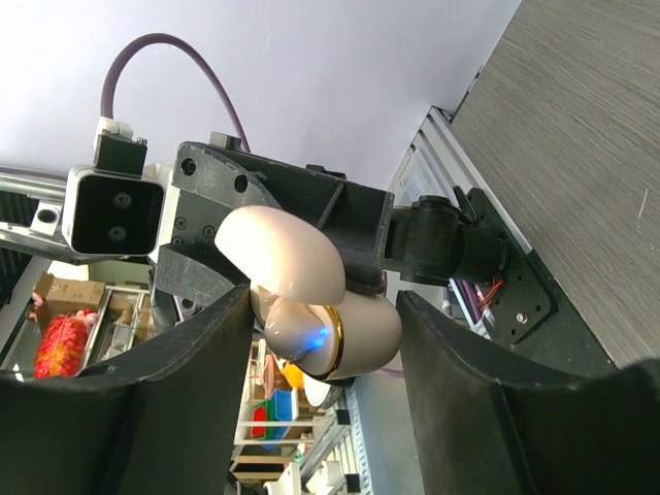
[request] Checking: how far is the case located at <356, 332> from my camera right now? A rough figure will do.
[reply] ~10cm
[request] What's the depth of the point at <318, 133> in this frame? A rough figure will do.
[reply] ~67cm
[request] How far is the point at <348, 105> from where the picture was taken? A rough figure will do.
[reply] ~64cm
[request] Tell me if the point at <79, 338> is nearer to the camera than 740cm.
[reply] Yes
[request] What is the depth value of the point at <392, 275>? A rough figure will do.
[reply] ~69cm
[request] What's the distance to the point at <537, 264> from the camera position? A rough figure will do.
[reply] ~41cm
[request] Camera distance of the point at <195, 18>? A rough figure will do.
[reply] ~53cm
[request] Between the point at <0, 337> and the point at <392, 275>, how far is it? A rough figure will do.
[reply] ~390cm
